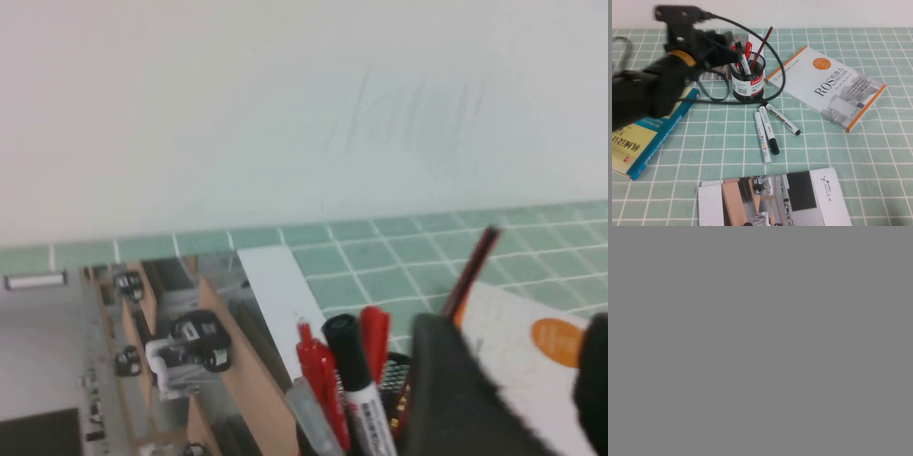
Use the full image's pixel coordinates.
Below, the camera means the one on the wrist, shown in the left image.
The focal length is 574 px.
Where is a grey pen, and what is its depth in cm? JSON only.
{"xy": [318, 420], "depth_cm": 23.9}
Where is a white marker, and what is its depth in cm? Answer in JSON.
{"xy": [360, 390], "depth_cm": 25.4}
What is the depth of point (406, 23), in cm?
44.4
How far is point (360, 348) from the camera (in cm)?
25.7
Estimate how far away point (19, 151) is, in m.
0.414
